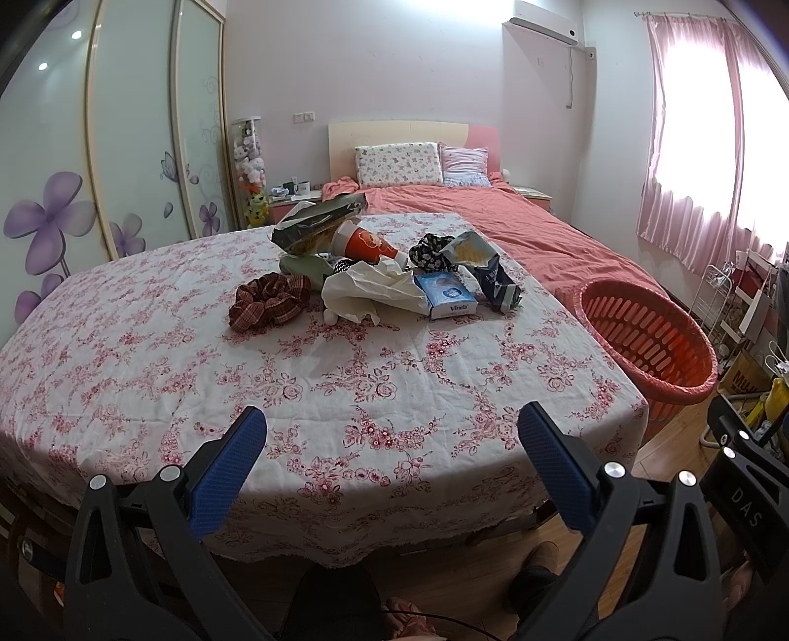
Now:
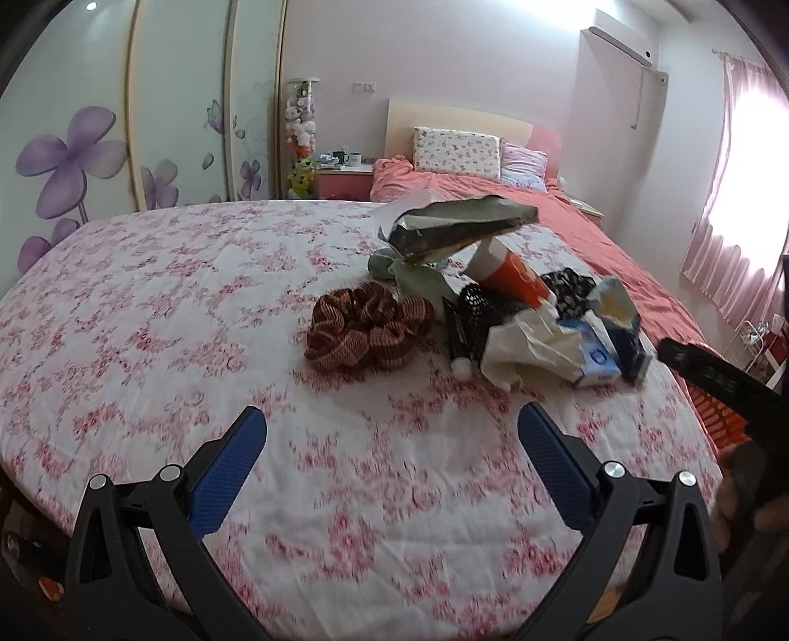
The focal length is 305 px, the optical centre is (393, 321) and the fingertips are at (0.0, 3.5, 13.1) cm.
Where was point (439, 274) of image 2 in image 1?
[322, 260]
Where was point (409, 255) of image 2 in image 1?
[288, 248]
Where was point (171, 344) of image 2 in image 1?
[148, 337]
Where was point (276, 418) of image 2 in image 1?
[209, 361]
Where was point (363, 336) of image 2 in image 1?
[261, 304]
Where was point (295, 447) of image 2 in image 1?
[218, 373]
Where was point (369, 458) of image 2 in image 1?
[260, 373]
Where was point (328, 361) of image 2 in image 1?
[240, 322]
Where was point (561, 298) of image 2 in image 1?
[420, 257]
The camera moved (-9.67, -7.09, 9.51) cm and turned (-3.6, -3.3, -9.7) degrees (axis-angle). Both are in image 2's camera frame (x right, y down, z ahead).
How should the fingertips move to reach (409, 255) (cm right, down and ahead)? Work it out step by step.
Match in image 1: (288, 248)
Lens distortion: too large to triangulate
Depth by eye ≈ 22.6 cm
Right of the camera = (x - centre x) * depth / focal length = (409 - 393) * 22.6 / 305 = 1.2 cm
Down from the camera = (y - centre y) * depth / focal length = (255 - 321) * 22.6 / 305 = -4.9 cm
From the fingertips = (right, down, depth) - fingertips = (1.2, -4.9, 22.6) - (0.0, 3.5, 13.1) = (1.2, -8.4, 9.5) cm
Between the fingers? no
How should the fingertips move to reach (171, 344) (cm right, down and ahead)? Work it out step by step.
Match in image 1: (148, 337)
Lens distortion: too large to triangulate
Depth by eye ≈ 21.8 cm
Right of the camera ≈ -19.7 cm
Down from the camera ≈ 2.1 cm
From the fingertips = (right, down, depth) - fingertips = (-19.7, 2.1, 21.8) - (0.0, 3.5, 13.1) = (-19.7, -1.4, 8.7) cm
Between the fingers? no
